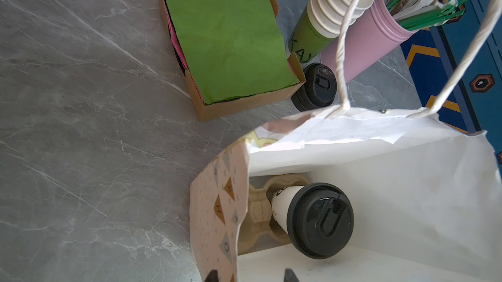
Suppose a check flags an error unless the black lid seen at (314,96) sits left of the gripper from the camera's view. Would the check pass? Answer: no
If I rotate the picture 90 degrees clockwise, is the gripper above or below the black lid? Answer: above
